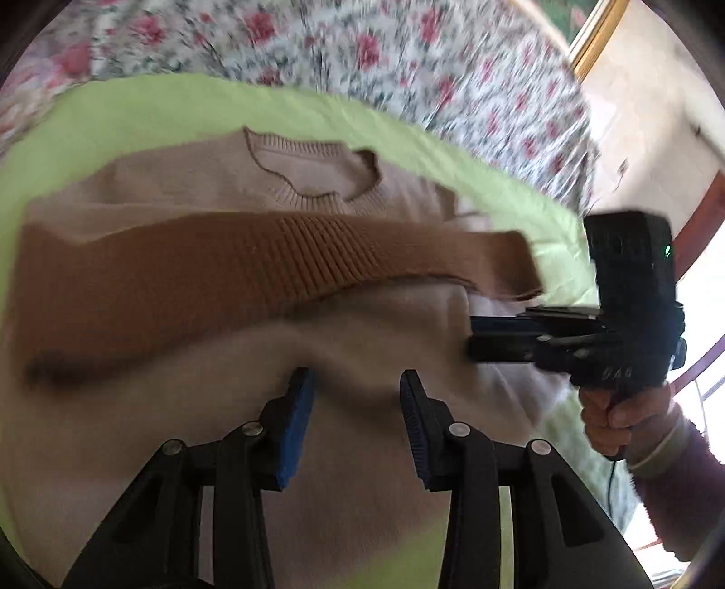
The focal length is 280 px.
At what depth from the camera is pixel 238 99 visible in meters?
0.23

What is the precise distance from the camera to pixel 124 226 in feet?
0.47

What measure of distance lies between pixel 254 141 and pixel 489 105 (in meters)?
0.39

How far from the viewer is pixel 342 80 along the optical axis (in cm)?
25.8

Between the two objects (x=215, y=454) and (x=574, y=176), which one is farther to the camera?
(x=574, y=176)

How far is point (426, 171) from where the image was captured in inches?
13.67

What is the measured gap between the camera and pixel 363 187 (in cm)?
26.6

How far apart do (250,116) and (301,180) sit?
10.4cm

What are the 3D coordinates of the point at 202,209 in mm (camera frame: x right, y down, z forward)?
(-118, -73, 181)

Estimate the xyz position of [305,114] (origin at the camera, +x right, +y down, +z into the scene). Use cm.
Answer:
(-6.1, -22.0, 26.6)

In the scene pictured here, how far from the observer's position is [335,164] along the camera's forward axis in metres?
0.26

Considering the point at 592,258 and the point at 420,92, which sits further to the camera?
the point at 420,92

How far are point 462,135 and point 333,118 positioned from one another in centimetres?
23.1

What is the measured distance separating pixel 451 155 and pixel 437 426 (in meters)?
0.44

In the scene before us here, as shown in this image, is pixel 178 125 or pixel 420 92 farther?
pixel 420 92

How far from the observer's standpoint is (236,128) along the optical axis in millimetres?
219

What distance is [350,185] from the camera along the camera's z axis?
0.26 meters
